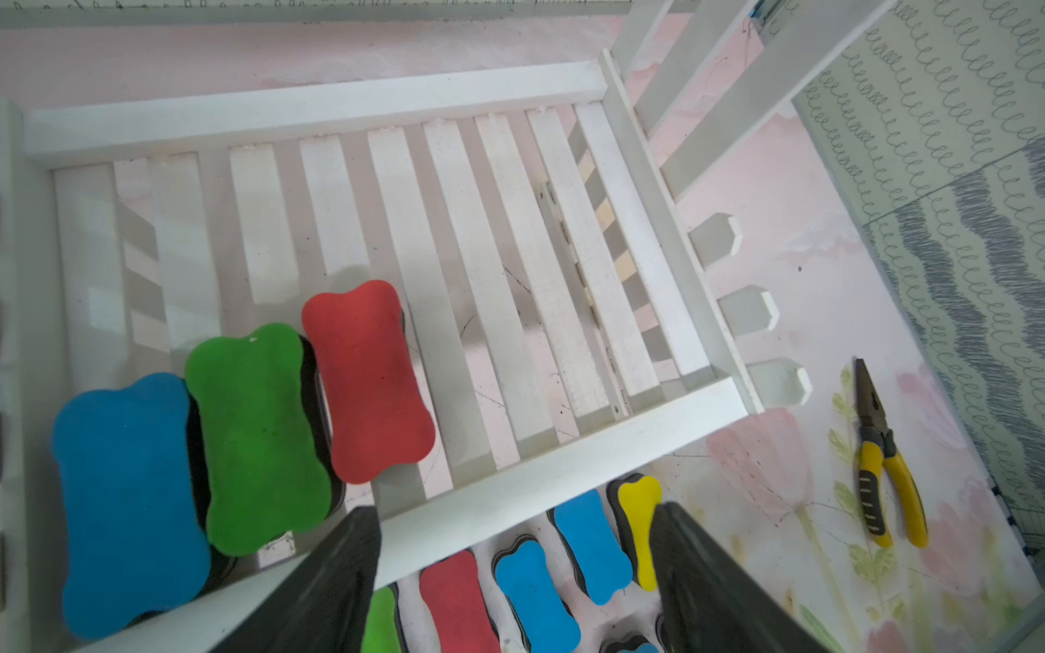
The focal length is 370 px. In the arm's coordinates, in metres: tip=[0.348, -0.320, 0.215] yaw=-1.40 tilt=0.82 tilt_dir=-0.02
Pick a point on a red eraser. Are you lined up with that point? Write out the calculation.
Red eraser: at (382, 425)
Where the gripper would land if it went straight down: (487, 500)
Gap right in the picture ≈ -0.042 m
Gap up in the picture ≈ 0.026 m
Picture right, in the arm's axes = (cos(yaw), sin(yaw)) = (cos(-1.40), sin(-1.40)) = (0.170, -0.985)
Picture up, in the arm's axes = (-sin(yaw), cos(yaw)) = (0.985, 0.170)
Move = gap right × picture right + gap up × picture up = -0.042 × (0.170, -0.985) + 0.026 × (0.985, 0.170) = (0.018, 0.046) m
New position = tip + move = (0.348, -0.320) + (0.018, 0.046) = (0.366, -0.274) m
Distance to move = √(0.018² + 0.046²) = 0.049 m
Lined up (within 0.02 m)? 0.049 ≥ 0.02, so no
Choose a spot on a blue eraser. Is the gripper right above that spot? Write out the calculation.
Blue eraser: at (549, 627)
Where the gripper would land if it went straight down: (487, 500)
Gap right in the picture ≈ 0.061 m
Gap up in the picture ≈ -0.088 m
Picture right, in the arm's axes = (cos(yaw), sin(yaw)) = (cos(-1.40), sin(-1.40)) = (0.170, -0.985)
Picture up, in the arm's axes = (-sin(yaw), cos(yaw)) = (0.985, 0.170)
Move = gap right × picture right + gap up × picture up = 0.061 × (0.170, -0.985) + (-0.088) × (0.985, 0.170) = (-0.076, -0.075) m
New position = tip + move = (0.348, -0.320) + (-0.076, -0.075) = (0.272, -0.395) m
Distance to move = √((-0.076)² + (-0.075)²) = 0.107 m
Lined up (within 0.02 m)? 0.107 ≥ 0.02, so no
